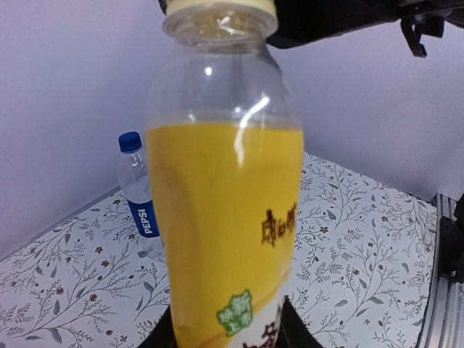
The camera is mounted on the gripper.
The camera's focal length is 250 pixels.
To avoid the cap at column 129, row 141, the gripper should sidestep right.
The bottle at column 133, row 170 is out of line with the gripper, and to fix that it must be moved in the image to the right.
